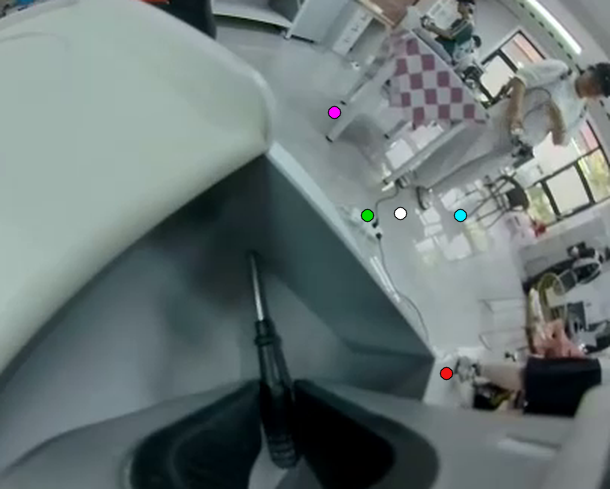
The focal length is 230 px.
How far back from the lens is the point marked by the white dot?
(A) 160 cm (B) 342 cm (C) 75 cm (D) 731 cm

(A) 160 cm

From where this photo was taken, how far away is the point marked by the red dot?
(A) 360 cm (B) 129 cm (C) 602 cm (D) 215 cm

(B) 129 cm

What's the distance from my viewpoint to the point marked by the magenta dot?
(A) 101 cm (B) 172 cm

(B) 172 cm

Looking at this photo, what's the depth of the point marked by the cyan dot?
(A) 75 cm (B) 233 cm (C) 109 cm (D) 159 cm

(B) 233 cm

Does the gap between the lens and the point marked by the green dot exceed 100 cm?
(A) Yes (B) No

(A) Yes

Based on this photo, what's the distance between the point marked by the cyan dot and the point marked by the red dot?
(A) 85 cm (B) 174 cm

(B) 174 cm

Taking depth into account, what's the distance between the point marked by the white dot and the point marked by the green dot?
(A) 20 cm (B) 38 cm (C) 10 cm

(B) 38 cm

